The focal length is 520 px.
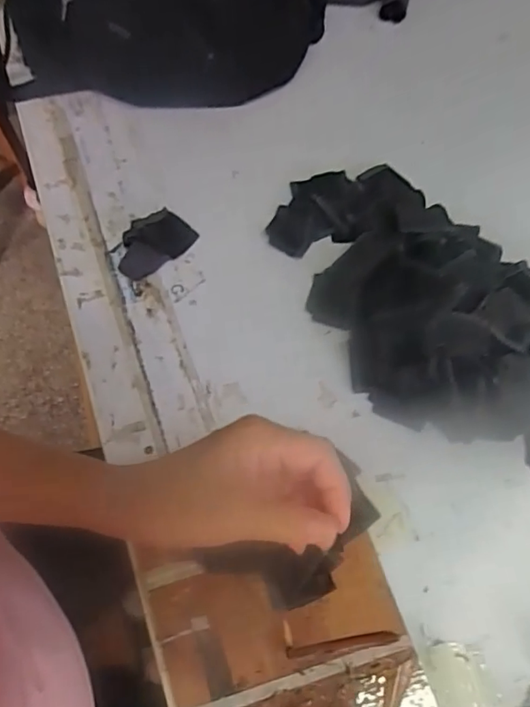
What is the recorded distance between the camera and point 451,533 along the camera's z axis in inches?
16.49

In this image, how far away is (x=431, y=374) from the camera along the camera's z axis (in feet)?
1.462

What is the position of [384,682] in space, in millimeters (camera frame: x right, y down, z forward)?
(87, 241, 343)

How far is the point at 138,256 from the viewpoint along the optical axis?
1.749ft

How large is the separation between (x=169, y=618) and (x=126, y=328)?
266mm

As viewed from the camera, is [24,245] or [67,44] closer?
[67,44]

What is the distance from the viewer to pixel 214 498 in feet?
0.760

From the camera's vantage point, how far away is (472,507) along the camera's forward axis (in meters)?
0.431

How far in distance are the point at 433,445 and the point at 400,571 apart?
11.8cm

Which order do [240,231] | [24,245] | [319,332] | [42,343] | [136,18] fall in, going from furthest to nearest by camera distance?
1. [24,245]
2. [42,343]
3. [136,18]
4. [240,231]
5. [319,332]

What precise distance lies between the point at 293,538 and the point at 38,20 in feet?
2.320

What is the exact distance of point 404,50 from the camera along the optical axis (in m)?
0.800

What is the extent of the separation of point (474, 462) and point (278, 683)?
24.8 cm

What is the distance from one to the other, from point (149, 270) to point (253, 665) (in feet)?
1.211

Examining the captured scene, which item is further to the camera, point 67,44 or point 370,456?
point 67,44

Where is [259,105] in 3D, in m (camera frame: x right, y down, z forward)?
(-0.007, -0.269, 0.672)

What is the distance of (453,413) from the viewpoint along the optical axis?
1.491ft

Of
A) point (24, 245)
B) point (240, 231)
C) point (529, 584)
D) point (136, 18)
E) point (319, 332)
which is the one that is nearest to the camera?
point (529, 584)

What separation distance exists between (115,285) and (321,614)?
1.165ft

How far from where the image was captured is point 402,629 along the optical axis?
1.192ft

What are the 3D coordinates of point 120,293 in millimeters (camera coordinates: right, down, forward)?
(-139, -48, 520)

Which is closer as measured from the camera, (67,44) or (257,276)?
(257,276)

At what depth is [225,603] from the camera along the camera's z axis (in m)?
0.364
